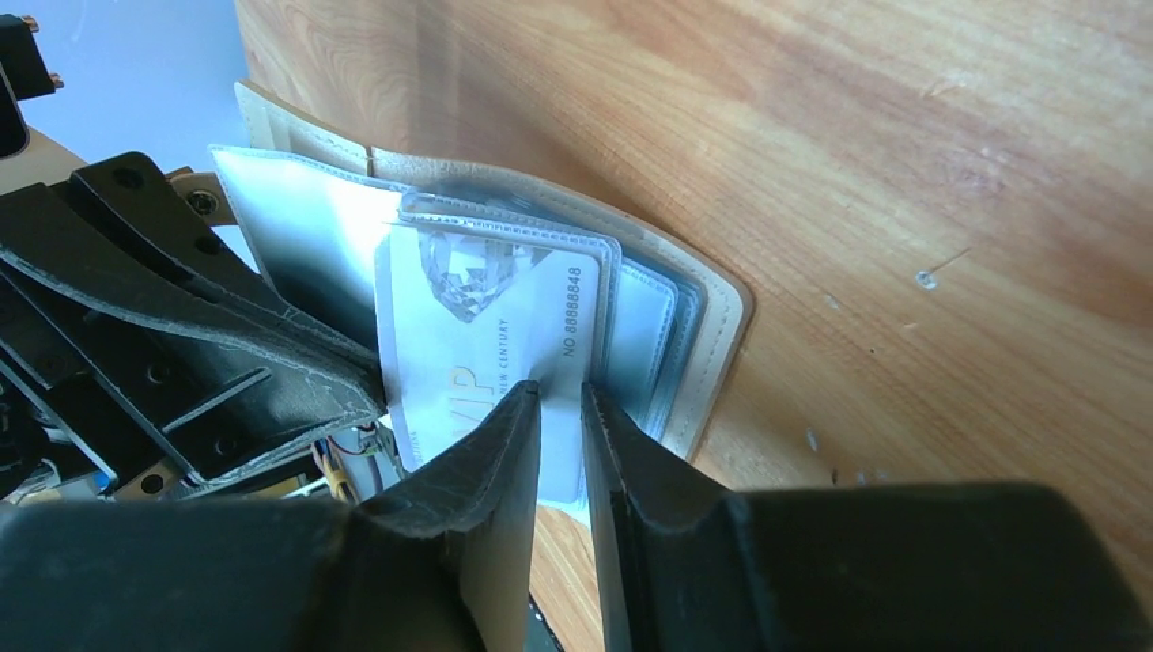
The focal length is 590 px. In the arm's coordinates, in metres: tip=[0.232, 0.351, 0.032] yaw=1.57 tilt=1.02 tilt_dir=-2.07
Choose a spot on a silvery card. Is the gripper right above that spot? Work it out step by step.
Silvery card: pixel (486, 298)
Going straight down, the gripper lands at: (563, 387)
Gap right in the image ≈ -0.011 m
Gap up in the image ≈ 0.026 m
Image right, in the arm's axes = (cos(yaw), sin(yaw)) = (cos(1.57), sin(1.57)) = (0.001, 1.000)
Image up, in the arm's axes = (-sin(yaw), cos(yaw)) = (-1.000, 0.001)
Move = gap right · image right + gap up · image up = -0.011 · (0.001, 1.000) + 0.026 · (-1.000, 0.001) = (-0.026, -0.011) m
Goal = tip + move = (0.232, 0.351) + (-0.026, -0.011) = (0.206, 0.340) m
Length of the move = √((-0.026)² + (-0.011)²) = 0.028 m
Lined up (within 0.02 m)? 0.028 ≥ 0.02, so no
